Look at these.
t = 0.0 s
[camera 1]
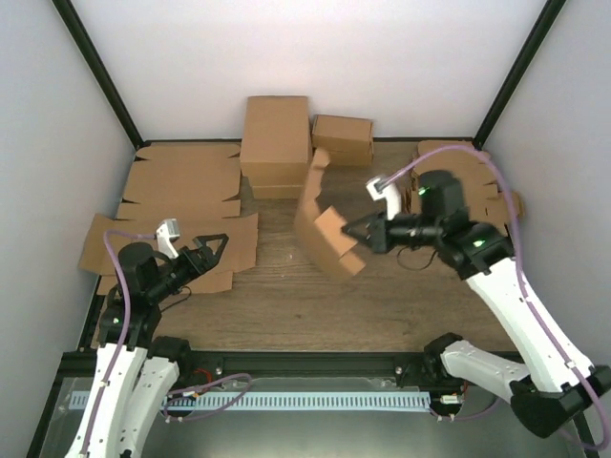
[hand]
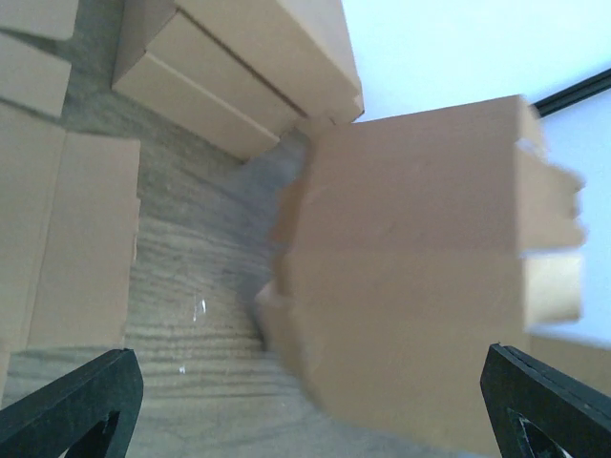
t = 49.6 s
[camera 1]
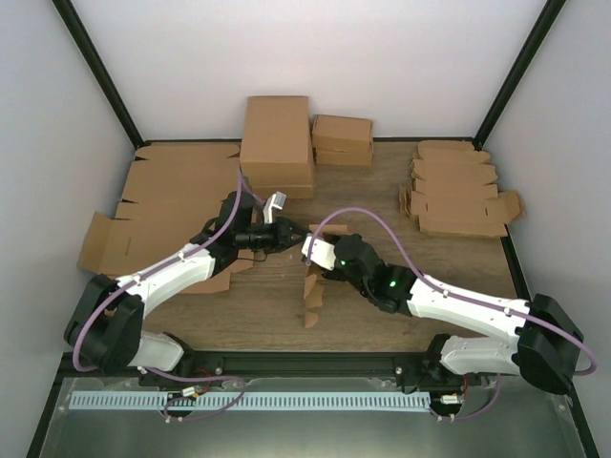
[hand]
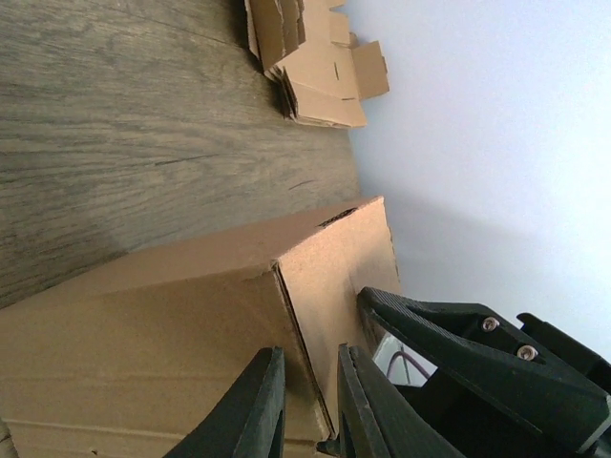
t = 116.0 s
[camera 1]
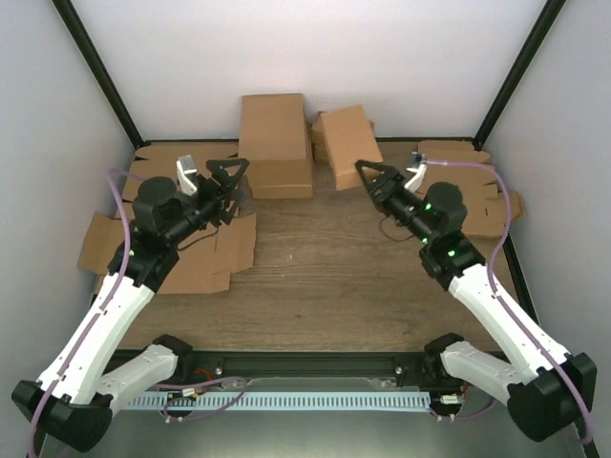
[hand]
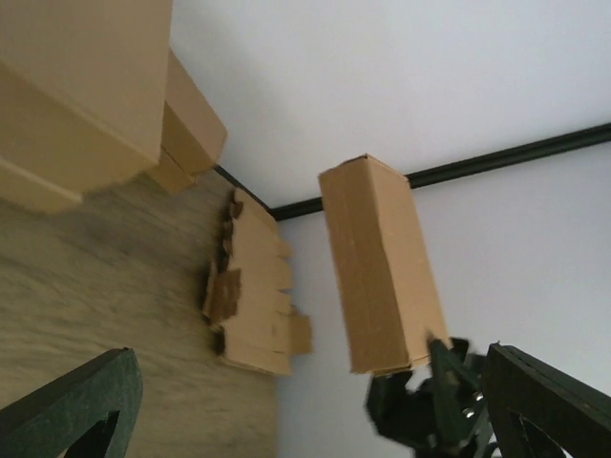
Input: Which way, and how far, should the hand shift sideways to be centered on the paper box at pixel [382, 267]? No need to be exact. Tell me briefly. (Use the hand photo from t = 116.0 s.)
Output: Looks like 6 centimeters to the right.
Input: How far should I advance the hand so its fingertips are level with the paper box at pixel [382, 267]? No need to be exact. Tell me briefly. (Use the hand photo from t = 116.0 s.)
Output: 19 centimeters from the fingertips.
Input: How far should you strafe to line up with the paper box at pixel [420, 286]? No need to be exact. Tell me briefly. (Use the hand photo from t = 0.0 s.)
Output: Estimate: 8 centimeters to the right.
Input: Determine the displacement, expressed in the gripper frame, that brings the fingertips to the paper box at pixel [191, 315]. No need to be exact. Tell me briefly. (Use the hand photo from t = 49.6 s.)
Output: 4 centimeters to the left, 0 centimeters up and 2 centimeters forward in the hand's frame.
